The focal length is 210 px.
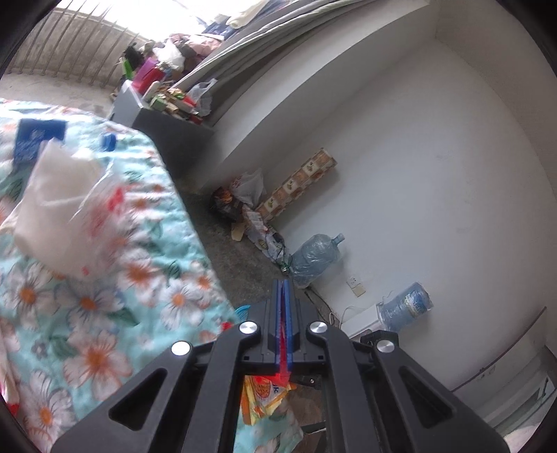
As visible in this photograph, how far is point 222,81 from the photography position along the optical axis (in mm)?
1041

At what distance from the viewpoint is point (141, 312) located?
0.176m

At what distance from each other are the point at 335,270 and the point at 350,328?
49.5cm

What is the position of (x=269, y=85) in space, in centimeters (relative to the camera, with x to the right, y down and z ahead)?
(-6.1, -92.8, 110.2)

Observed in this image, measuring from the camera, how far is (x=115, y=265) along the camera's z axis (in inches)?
7.10

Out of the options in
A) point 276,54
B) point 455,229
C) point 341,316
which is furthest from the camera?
point 341,316

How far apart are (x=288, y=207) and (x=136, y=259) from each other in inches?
62.87

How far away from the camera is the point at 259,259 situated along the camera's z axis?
4.701 feet

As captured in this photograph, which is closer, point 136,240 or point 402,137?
point 136,240

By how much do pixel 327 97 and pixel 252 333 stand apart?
1.644m

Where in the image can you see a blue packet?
[38, 139]

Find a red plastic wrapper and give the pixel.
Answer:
(283, 362)

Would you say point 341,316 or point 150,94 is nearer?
point 150,94

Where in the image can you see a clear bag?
(59, 209)

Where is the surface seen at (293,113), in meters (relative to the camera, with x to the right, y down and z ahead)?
(0.092, -0.804, 1.266)

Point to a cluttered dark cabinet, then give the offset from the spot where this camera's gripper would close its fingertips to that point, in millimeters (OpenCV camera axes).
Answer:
(167,118), offset (-515, -571, 658)

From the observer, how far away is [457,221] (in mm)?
1277

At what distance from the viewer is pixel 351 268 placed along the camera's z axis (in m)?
1.657

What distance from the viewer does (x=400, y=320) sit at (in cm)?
131.0

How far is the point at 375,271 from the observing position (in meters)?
1.590

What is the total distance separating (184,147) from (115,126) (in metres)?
0.861
